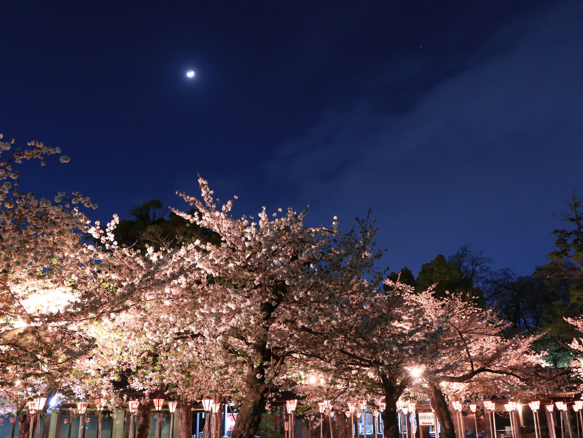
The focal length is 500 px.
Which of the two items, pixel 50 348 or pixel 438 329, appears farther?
pixel 438 329

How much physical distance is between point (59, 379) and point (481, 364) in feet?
50.2

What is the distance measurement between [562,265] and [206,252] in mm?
25531

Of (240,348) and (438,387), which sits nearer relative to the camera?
(240,348)

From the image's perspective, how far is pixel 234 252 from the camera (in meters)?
14.2

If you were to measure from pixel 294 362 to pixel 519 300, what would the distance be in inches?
1679

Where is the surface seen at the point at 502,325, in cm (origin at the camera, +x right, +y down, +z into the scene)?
(1647, 832, 3844)

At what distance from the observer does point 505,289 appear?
53143mm

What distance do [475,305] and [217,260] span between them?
1012 inches

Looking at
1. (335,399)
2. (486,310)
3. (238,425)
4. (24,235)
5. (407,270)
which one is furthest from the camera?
(407,270)

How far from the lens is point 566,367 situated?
1487 inches

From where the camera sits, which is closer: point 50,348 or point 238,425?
point 50,348

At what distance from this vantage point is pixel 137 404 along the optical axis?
808 inches

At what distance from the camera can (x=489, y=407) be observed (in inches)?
1144

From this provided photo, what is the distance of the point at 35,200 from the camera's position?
938 cm

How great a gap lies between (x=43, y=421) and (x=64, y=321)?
70.0ft

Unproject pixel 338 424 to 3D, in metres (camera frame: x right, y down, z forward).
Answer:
(2.84, 12.46, 30.02)

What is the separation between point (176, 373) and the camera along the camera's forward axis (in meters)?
15.9

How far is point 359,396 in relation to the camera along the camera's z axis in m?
17.9

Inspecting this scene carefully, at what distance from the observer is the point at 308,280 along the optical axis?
13266 millimetres

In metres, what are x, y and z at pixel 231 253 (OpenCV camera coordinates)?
(-1.69, 0.98, 14.06)

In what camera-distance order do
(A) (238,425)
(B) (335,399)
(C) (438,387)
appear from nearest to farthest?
1. (A) (238,425)
2. (B) (335,399)
3. (C) (438,387)

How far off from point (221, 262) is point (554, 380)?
2877 centimetres
